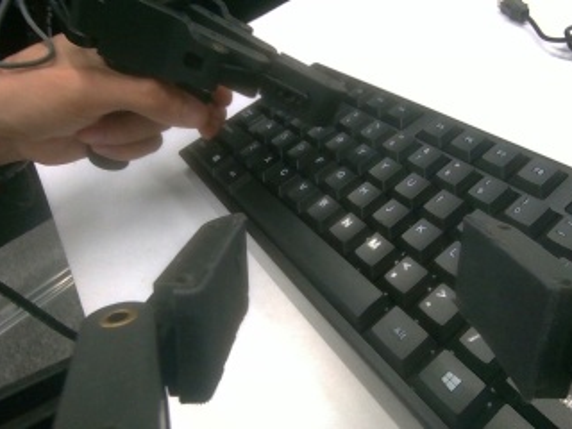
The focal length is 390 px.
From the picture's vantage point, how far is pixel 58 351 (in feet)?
3.523

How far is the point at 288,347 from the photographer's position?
0.173m

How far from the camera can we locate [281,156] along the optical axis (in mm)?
238

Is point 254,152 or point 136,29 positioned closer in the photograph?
point 136,29

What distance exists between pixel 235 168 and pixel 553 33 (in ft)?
0.837

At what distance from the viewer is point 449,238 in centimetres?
16.4

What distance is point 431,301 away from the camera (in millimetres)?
144

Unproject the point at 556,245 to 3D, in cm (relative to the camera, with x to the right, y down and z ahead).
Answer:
(10.6, 1.2, 14.3)

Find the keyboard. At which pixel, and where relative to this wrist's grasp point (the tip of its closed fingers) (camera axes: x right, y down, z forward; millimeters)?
(440,179), offset (57, -23, 71)

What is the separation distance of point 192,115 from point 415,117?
0.410 feet

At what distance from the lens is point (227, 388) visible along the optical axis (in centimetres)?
16.9

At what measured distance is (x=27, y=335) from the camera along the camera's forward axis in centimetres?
114.1

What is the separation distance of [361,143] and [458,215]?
7.7cm

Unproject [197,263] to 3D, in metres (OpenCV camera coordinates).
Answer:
(-0.017, 0.009, 0.076)

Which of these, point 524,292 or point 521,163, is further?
point 521,163

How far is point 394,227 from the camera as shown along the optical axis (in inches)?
6.80

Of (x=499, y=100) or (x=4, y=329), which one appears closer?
(x=499, y=100)

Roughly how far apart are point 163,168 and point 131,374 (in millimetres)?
258
